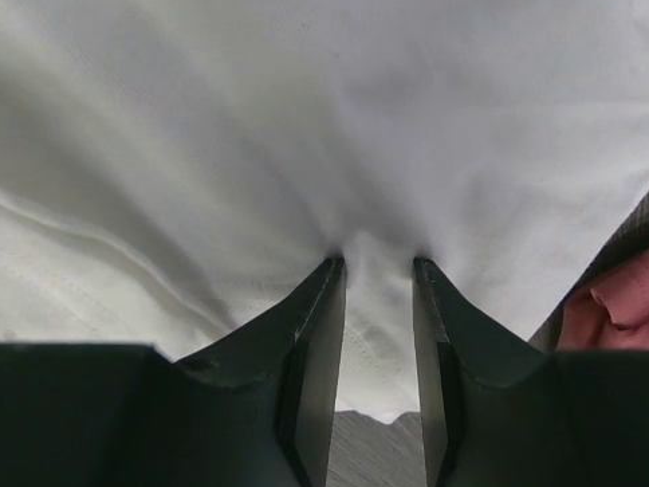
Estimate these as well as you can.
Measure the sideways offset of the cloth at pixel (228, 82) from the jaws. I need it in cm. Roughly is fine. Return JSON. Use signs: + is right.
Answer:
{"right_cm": -3}
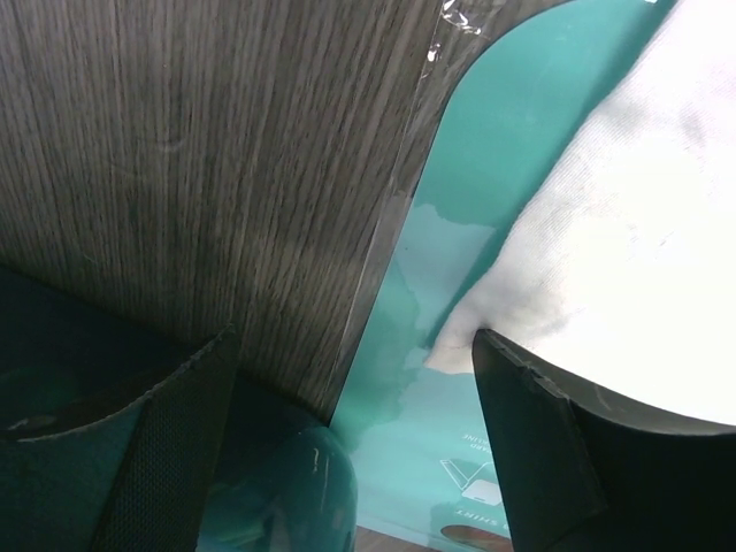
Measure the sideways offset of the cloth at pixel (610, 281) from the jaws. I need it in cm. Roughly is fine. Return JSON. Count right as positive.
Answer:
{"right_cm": 7}
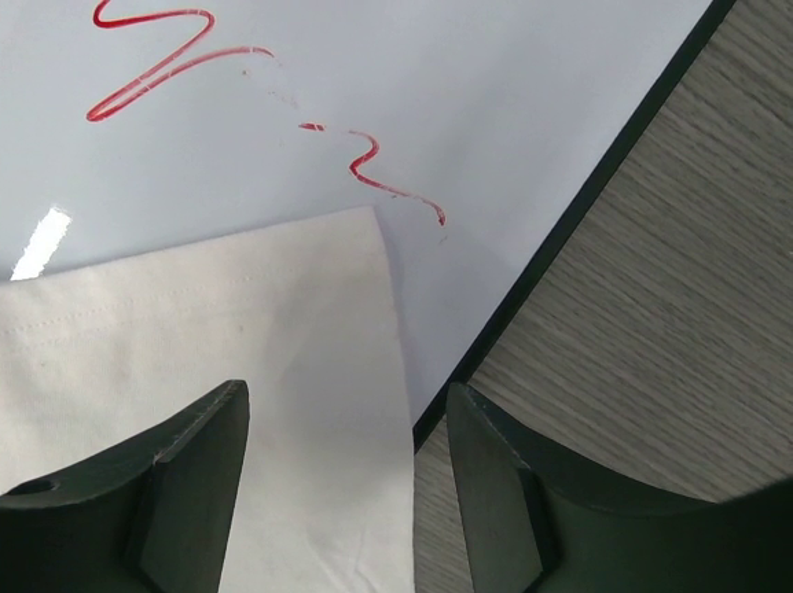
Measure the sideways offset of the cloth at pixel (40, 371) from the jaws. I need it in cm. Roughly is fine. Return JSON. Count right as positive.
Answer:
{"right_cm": -10}
